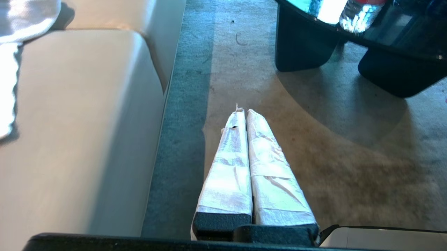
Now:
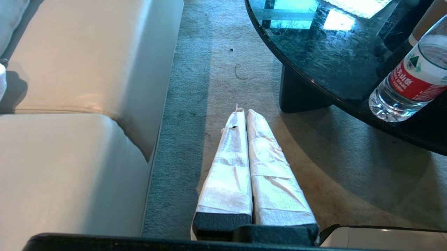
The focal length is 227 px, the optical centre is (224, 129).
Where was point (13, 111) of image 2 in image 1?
[64, 29]
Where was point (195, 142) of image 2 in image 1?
[201, 94]
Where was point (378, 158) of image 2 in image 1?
[361, 108]
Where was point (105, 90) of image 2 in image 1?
[134, 16]
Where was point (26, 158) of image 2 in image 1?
[80, 53]
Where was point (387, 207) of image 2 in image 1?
[367, 145]
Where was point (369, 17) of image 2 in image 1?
out of view
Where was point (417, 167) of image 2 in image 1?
[394, 114]
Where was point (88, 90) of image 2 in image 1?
[121, 15]
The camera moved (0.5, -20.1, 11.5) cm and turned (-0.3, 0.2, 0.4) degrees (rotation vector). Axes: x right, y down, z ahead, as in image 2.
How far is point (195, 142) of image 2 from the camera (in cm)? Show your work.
Match in image 1: (201, 94)
Lens distortion: small
Corrected for the turn = (201, 94) rotated by (0.3, -0.2, -0.4) degrees = (200, 93)
Shift in y = 93 − 142 = -49 px
Pixels from centre = 93 − 129 = -36 px
Depth = (focal length × move down − pixels from centre × move ahead) ÷ shift = (227 × (-20.1) − (-36) × 11.5) ÷ (-49) = (-4562.7 − (-414)) ÷ (-49) = -4148.7 ÷ (-49) = 84.7 cm
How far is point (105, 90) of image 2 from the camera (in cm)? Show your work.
Match in image 1: (134, 16)
Lens distortion: small
Corrected for the turn = (134, 16) rotated by (0.3, -0.2, -0.4) degrees = (132, 15)
Shift in y = 15 − 90 = -75 px
Pixels from centre = 15 − 129 = -114 px
Depth = (focal length × move down − pixels from centre × move ahead) ÷ shift = (227 × (-20.1) − (-114) × 11.5) ÷ (-75) = (-4562.7 − (-1311)) ÷ (-75) = -3251.7 ÷ (-75) = 43.4 cm
